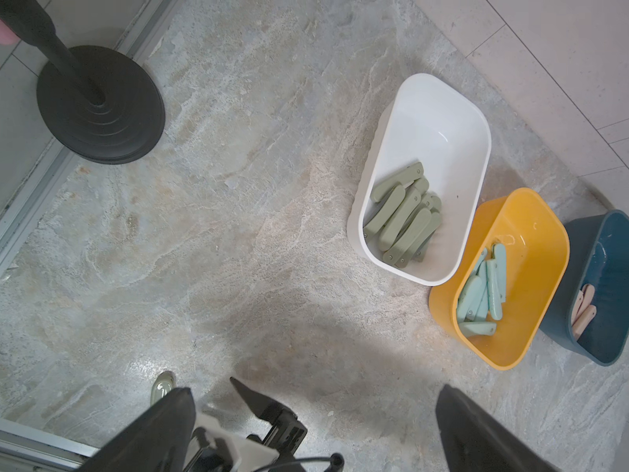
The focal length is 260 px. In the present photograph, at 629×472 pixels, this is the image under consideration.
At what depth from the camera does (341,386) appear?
372mm

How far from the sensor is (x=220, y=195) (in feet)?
1.08

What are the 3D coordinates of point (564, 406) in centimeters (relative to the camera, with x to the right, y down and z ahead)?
(50.8, 32.4, 51.5)

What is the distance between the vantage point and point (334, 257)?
372 millimetres

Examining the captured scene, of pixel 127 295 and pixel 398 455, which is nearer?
pixel 127 295

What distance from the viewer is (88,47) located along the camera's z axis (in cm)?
27.7

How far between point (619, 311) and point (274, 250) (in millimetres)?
681

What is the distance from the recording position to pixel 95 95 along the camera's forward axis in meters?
0.27

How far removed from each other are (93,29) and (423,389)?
611 millimetres

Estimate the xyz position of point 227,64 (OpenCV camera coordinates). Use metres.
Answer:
(-0.107, -0.197, 0.335)

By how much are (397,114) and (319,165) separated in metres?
0.15

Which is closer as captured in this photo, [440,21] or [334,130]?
[334,130]

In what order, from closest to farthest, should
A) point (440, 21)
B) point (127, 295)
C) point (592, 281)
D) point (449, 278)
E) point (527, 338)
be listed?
point (127, 295), point (449, 278), point (527, 338), point (440, 21), point (592, 281)

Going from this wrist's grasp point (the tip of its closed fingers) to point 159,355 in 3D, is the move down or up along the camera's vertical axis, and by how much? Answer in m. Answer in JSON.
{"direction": "down", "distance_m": 0.077}

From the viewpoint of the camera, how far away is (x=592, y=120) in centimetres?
45.6

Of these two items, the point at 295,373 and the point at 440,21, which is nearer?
the point at 295,373

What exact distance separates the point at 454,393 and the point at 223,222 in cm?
30.0

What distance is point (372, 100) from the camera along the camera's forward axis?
0.39m

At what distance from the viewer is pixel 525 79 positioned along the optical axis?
44.8cm

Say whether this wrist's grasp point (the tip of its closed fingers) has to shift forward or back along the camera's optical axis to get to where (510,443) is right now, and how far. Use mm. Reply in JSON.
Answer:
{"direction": "back", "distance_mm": 31}

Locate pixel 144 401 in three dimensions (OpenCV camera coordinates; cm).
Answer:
(-19.6, 17.9, 30.1)

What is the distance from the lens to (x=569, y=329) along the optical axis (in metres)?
0.42

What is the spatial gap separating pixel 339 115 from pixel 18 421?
49.1cm

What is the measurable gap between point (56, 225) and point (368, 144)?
0.38 meters

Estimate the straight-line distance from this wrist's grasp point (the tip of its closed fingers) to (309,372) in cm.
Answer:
29.2

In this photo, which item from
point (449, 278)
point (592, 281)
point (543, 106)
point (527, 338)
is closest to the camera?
point (449, 278)

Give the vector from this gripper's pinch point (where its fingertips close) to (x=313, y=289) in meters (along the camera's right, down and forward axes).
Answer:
(-0.003, 0.016, 0.269)
